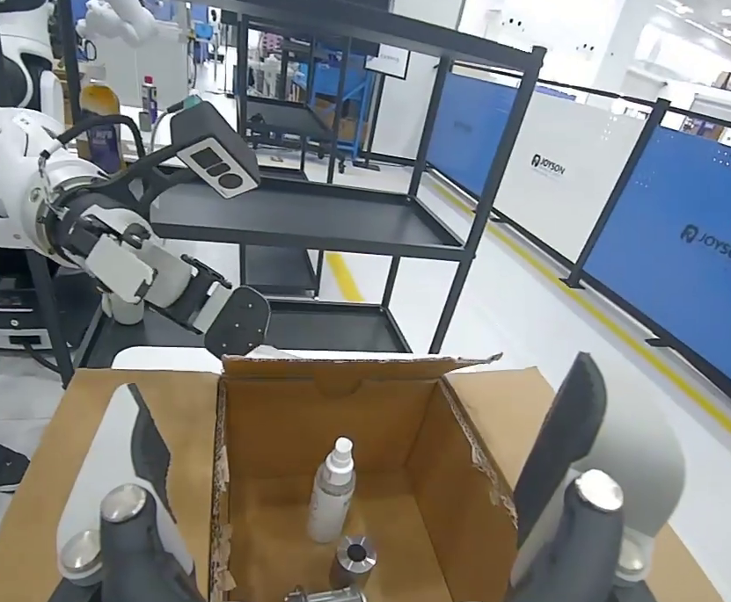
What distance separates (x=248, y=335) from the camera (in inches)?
12.73

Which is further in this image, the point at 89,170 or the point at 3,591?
the point at 89,170

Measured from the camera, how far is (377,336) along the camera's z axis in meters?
1.041

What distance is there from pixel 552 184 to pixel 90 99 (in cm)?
282.5

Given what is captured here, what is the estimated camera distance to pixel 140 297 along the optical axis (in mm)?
294

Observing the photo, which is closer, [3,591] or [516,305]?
[3,591]

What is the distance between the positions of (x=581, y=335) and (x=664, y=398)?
0.490 metres

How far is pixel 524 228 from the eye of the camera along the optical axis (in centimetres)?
313.3

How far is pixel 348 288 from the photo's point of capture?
196.2 cm

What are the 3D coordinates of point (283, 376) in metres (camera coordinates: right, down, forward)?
(-0.082, 0.081, 0.412)

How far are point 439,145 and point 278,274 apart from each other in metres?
2.503

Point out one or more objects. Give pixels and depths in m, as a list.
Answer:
- small spray bottle (333, 491): 0.369 m
- short metal cylinder (355, 560): 0.373 m

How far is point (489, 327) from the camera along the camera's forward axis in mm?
2033

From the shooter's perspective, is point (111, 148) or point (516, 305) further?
point (516, 305)

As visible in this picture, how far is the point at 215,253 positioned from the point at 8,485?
1.113 metres

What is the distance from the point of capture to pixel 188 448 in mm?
310

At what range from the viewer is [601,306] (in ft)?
8.446

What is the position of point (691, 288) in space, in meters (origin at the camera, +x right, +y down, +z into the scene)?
(1.747, -0.056, 2.198)
